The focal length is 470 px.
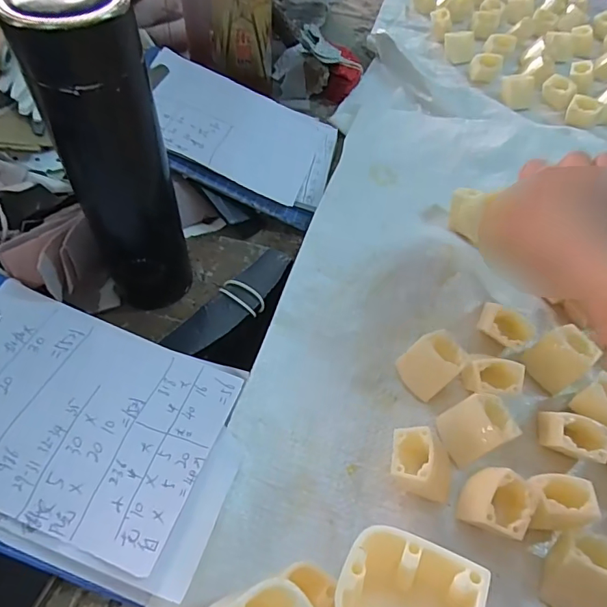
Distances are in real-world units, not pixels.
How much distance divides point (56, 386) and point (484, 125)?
0.51m

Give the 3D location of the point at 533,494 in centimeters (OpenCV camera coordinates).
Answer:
(13.8, 11.4, 28.0)

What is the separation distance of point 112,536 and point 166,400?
85 mm

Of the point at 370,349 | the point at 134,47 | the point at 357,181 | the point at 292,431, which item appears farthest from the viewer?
the point at 357,181

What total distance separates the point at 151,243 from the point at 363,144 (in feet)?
0.89

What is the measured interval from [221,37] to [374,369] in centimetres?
40.8

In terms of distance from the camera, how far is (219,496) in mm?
286

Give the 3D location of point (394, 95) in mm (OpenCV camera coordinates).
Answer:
(114, -259, 581)

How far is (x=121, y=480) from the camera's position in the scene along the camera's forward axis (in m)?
0.29

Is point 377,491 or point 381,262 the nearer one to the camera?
point 377,491

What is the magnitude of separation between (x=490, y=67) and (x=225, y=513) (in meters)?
0.62

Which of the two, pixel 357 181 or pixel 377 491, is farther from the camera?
pixel 357 181

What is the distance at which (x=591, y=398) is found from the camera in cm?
33.6

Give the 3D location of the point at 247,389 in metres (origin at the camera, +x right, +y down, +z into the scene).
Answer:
(-0.040, 0.061, 0.332)

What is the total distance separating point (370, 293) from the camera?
38.5cm

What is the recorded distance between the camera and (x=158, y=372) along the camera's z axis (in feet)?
1.07

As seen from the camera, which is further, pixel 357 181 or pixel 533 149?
pixel 533 149

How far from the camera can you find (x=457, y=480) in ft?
1.04

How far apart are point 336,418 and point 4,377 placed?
0.729ft

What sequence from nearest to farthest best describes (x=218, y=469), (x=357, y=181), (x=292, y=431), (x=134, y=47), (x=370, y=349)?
(x=134, y=47) → (x=218, y=469) → (x=292, y=431) → (x=370, y=349) → (x=357, y=181)

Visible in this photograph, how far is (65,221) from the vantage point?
0.34 metres

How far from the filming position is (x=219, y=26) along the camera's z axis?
510mm

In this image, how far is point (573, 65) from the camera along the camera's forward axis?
24.19 inches
